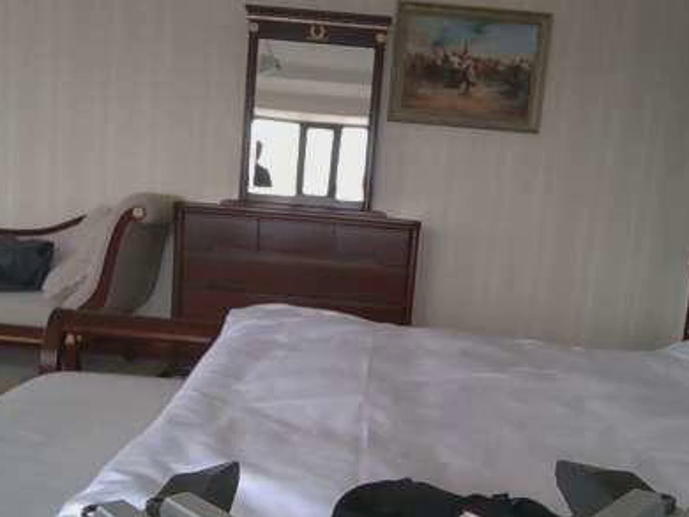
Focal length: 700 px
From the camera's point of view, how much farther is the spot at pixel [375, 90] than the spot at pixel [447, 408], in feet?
8.7 ft

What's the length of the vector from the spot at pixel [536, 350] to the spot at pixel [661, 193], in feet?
8.3 ft

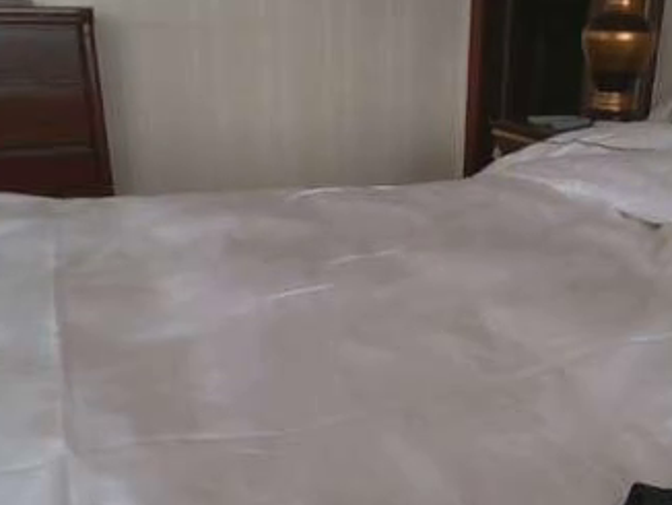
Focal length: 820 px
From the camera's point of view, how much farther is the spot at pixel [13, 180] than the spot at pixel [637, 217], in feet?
4.8 ft

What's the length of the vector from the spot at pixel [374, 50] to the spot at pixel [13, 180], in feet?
5.1 ft

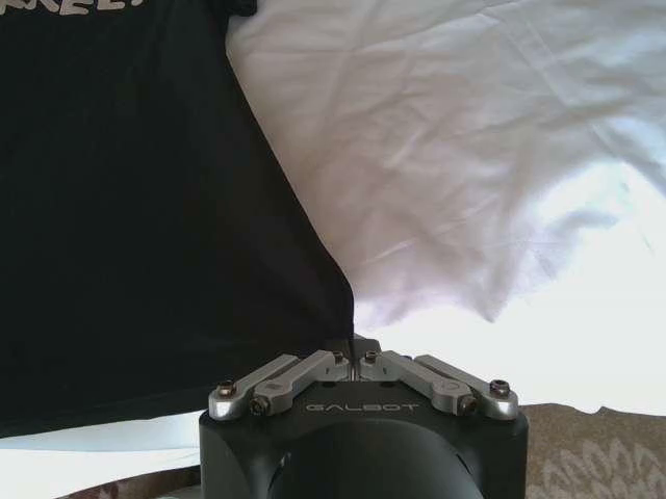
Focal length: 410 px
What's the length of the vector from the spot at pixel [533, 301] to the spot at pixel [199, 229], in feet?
0.7 ft

